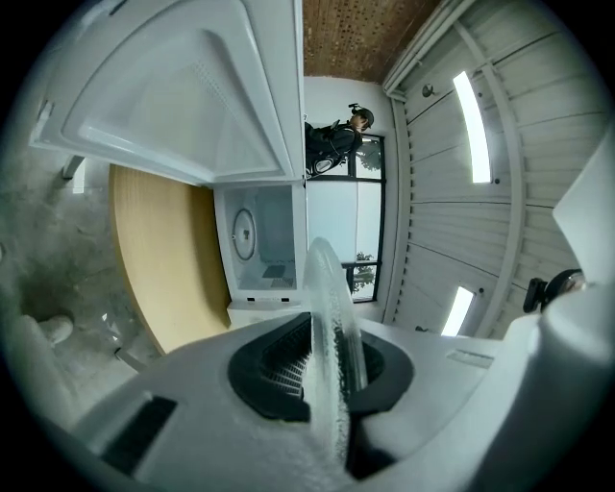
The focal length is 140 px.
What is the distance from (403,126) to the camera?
2.043 meters

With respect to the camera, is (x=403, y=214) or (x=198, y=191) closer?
(x=198, y=191)

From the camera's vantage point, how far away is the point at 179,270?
0.755 ft

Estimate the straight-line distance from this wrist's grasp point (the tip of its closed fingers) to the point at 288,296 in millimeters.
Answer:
306

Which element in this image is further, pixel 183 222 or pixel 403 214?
pixel 403 214

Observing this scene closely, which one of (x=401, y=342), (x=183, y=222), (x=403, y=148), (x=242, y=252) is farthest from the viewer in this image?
(x=403, y=148)

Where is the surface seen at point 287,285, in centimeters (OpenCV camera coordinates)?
(-6.2, 11.9, 41.6)

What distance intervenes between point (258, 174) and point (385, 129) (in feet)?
11.041

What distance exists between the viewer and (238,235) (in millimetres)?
434

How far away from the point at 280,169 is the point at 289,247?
0.402m

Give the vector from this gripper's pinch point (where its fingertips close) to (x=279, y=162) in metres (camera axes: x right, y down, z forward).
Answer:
(-0.059, -0.197, 0.118)

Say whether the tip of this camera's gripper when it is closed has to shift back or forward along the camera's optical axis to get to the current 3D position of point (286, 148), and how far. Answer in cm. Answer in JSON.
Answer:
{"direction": "forward", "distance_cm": 7.0}

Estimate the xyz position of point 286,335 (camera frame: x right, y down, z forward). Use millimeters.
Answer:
(-13, 52, 75)

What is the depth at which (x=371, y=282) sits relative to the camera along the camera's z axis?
3.118 metres

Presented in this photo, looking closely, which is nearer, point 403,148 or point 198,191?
point 198,191

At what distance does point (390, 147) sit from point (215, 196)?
3273 millimetres

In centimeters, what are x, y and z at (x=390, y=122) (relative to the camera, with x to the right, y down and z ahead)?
(166.3, -251.3, 218.8)

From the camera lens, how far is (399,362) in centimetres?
4.8

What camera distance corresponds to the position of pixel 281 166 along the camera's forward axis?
0.796 feet

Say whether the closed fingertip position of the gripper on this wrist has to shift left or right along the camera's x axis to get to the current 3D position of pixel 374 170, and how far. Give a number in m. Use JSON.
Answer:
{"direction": "right", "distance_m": 1.242}

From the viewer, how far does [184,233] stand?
245 millimetres

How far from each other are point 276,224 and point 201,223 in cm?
33.1

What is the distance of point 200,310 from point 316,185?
262.0cm

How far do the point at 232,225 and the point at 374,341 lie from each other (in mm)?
412

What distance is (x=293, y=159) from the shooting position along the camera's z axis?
8.48 inches

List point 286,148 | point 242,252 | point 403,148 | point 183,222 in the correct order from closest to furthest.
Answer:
point 286,148 → point 183,222 → point 242,252 → point 403,148

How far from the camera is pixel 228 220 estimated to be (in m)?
0.353
